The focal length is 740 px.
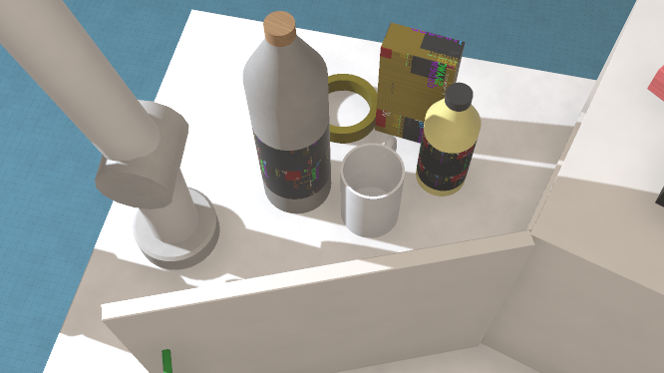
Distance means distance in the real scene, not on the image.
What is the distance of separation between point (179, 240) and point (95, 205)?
1.22 m

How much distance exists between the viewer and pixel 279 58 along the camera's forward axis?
0.72 meters

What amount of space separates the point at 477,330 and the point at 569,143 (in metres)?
0.32

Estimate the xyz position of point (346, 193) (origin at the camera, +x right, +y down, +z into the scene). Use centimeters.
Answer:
(1.7, 0.9, 86.6)

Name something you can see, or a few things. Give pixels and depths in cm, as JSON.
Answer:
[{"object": "bottle", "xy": [448, 142], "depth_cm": 85.2}, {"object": "mug", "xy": [372, 180], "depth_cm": 95.1}]

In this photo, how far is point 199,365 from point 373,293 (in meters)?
0.21

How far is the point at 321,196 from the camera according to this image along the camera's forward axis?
94.3cm

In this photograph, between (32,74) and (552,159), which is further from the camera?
(552,159)

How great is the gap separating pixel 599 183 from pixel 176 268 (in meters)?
0.51

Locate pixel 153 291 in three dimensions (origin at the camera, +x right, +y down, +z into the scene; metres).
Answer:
(-0.219, 0.129, 0.906)

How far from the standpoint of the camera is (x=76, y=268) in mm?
1936

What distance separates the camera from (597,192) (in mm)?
631

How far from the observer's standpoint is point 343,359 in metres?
0.81

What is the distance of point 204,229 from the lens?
0.91m

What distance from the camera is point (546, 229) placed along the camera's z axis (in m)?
0.61

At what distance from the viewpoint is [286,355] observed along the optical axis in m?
0.76
